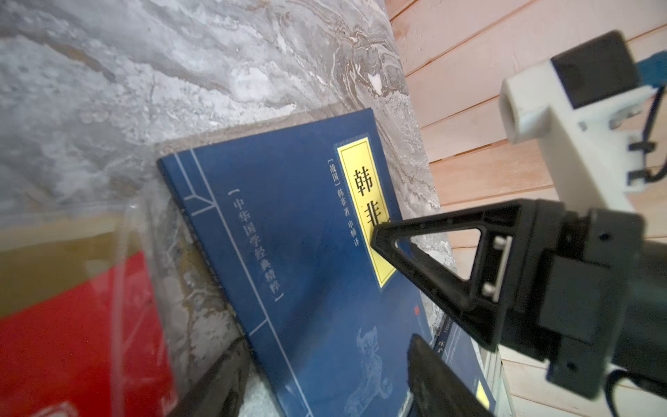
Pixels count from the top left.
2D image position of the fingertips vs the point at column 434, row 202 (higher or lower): lower
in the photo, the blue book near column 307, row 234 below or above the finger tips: above
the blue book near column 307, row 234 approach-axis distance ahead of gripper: 4.0 centimeters
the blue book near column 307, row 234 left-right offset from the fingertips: left 0.9 centimeters
